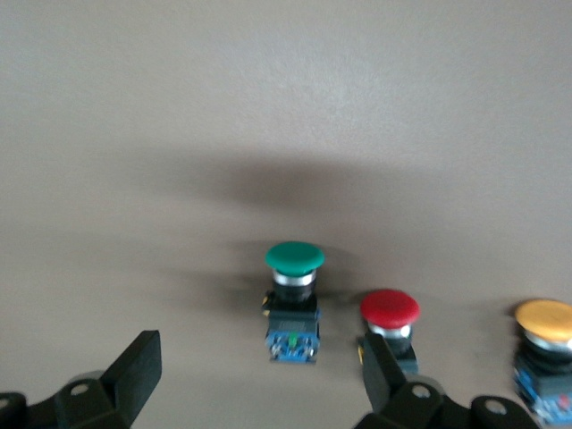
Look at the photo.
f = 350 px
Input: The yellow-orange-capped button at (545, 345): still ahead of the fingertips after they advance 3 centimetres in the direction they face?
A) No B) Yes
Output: B)
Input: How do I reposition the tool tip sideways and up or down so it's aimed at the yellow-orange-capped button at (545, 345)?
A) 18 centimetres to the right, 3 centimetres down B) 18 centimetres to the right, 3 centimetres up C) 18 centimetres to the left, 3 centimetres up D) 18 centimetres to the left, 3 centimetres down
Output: A)
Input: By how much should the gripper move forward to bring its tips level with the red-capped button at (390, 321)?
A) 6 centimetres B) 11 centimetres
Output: A)
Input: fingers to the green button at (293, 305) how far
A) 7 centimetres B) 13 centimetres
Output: A)
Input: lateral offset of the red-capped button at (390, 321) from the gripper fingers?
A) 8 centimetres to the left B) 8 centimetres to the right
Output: B)
